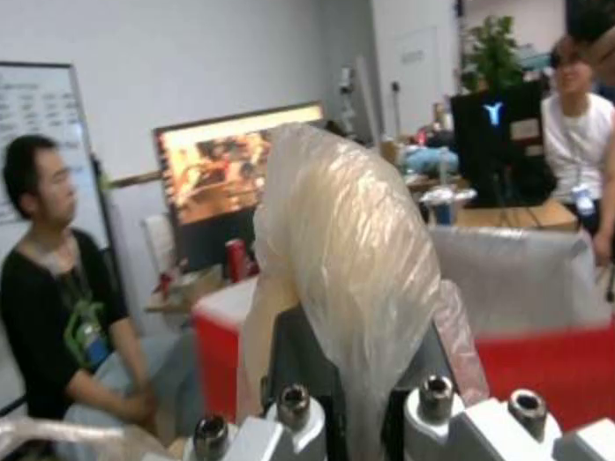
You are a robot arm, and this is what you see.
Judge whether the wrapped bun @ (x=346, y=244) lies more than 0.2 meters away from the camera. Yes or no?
no
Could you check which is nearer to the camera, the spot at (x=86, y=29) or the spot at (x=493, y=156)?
spot at (x=493, y=156)
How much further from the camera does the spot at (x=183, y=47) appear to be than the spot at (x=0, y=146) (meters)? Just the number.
1.45
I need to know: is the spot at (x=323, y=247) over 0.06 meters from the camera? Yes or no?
yes
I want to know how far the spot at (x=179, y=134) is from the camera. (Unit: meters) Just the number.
1.37
